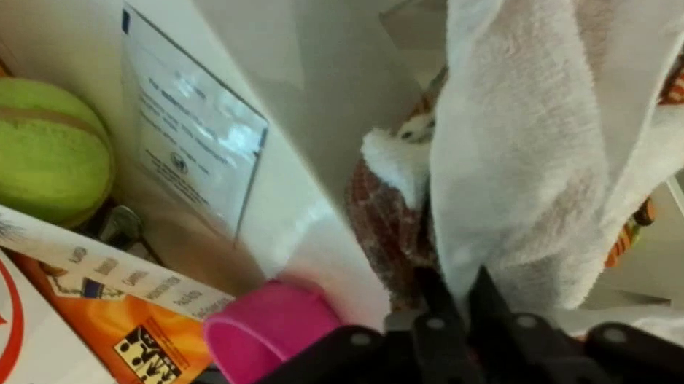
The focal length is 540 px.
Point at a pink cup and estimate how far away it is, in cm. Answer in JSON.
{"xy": [285, 320], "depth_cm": 18.7}
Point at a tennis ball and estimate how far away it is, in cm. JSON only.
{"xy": [20, 149], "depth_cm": 19.2}
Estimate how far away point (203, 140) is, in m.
0.189
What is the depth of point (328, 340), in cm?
12.0
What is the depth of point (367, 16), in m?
0.199
